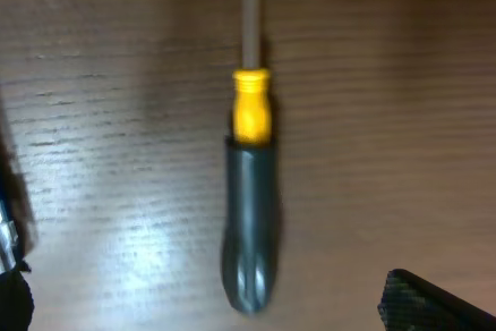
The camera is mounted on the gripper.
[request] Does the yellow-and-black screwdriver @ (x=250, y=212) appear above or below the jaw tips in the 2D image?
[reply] above
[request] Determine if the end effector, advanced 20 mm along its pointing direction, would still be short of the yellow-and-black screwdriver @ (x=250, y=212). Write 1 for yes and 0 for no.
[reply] 1
